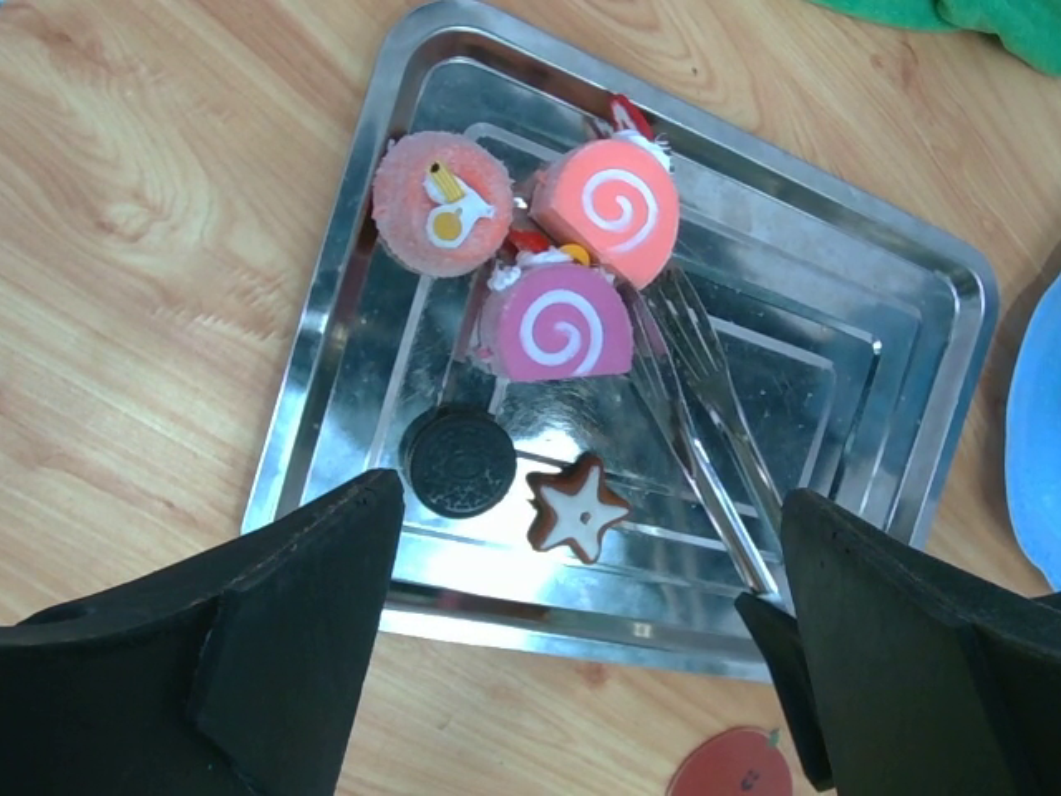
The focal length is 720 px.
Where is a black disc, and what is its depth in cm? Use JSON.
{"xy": [460, 455], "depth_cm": 30.4}
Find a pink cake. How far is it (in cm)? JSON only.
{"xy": [441, 194], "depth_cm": 24.5}
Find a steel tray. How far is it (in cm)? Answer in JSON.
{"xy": [846, 291], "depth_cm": 37.6}
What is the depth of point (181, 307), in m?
0.270
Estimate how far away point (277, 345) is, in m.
0.284
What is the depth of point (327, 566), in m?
0.110
